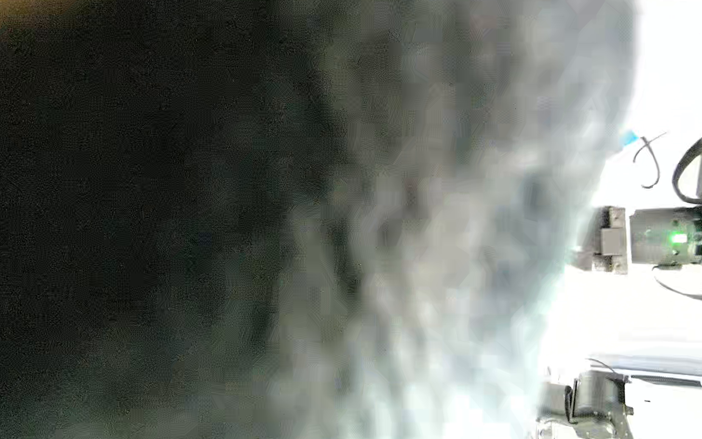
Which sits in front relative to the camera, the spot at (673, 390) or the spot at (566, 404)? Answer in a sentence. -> The nearer one is the spot at (673, 390).
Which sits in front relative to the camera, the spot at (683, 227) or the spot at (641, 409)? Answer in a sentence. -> The nearer one is the spot at (683, 227).
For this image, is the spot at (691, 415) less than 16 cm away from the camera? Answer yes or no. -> no
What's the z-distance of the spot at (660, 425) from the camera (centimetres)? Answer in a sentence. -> I'd estimate 36.6 cm.
